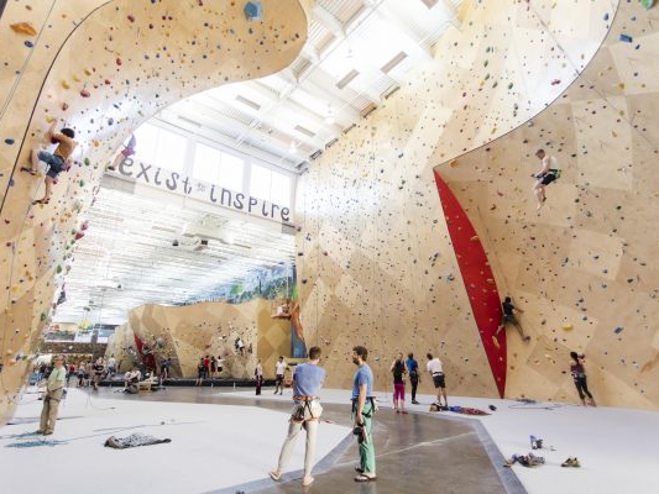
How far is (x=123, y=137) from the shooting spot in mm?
6087

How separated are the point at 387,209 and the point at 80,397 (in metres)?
11.2

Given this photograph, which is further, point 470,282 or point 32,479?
point 470,282

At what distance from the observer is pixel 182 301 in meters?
31.7

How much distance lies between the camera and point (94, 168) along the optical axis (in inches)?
232

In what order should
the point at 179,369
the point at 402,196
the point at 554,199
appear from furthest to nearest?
the point at 179,369 → the point at 402,196 → the point at 554,199

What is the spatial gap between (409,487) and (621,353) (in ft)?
21.8

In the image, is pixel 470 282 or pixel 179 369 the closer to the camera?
pixel 470 282

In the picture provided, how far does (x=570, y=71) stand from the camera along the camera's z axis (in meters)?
6.78

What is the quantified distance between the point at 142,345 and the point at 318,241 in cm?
1343

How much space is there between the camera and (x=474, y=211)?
9.52 metres

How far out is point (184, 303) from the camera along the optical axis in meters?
31.4

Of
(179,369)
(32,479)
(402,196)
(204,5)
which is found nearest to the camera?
(32,479)

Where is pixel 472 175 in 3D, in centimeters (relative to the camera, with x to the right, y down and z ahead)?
(357, -177, 918)

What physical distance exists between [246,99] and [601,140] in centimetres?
1182

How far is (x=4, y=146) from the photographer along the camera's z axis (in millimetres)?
3866

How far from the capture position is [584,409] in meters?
7.14

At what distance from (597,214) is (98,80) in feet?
29.2

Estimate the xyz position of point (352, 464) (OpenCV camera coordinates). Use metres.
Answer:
(0.23, 2.17, 3.64)

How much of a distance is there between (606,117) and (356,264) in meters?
7.87

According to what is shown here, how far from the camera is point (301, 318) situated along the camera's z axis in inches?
599

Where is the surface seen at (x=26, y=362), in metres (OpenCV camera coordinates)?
(-5.05, 1.93, 6.05)
